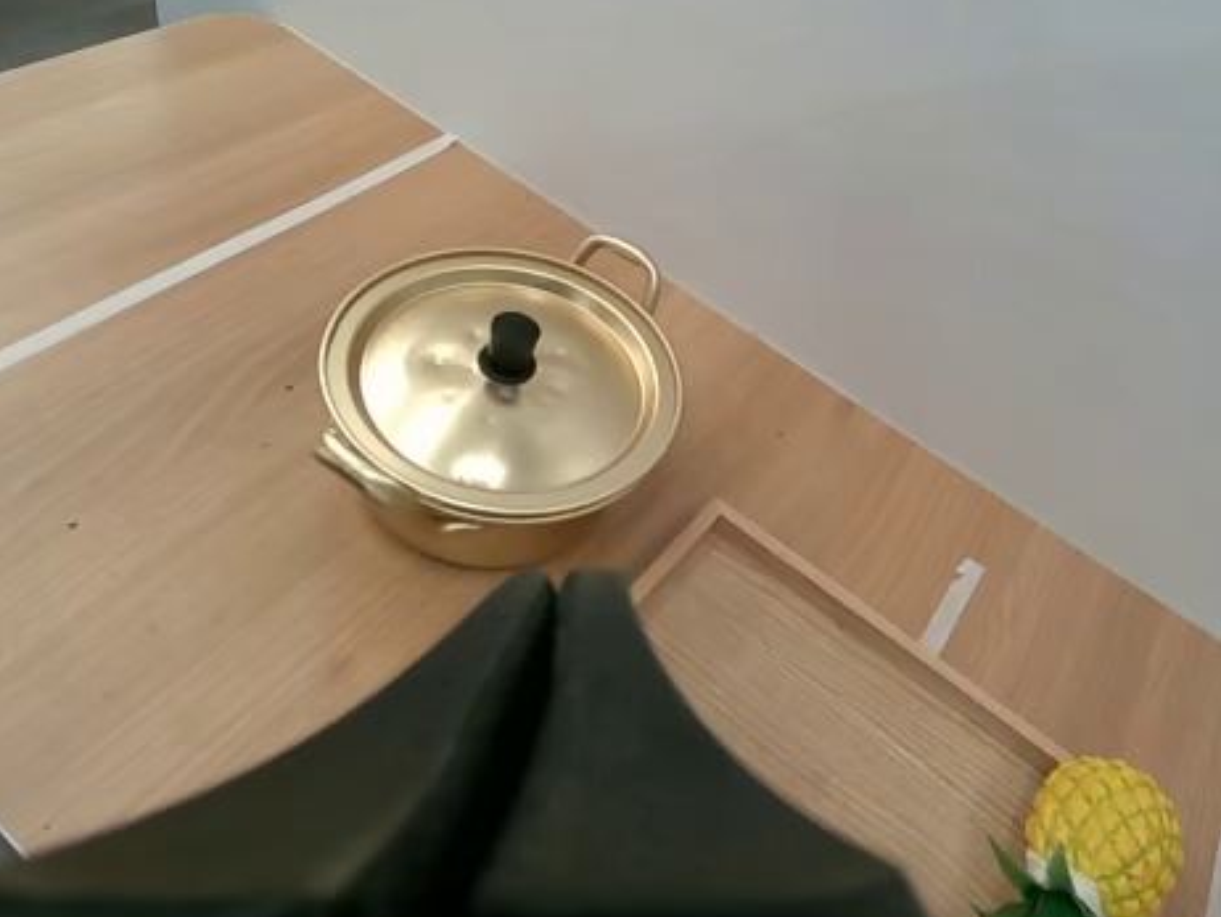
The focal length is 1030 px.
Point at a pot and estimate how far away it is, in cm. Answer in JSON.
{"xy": [500, 387], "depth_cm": 47.4}
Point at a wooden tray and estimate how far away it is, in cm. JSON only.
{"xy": [828, 704], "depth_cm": 47.5}
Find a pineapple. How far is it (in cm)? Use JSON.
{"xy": [1106, 844], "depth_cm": 39.9}
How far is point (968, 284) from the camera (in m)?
0.560
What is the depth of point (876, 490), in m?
0.593
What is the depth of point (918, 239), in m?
0.563
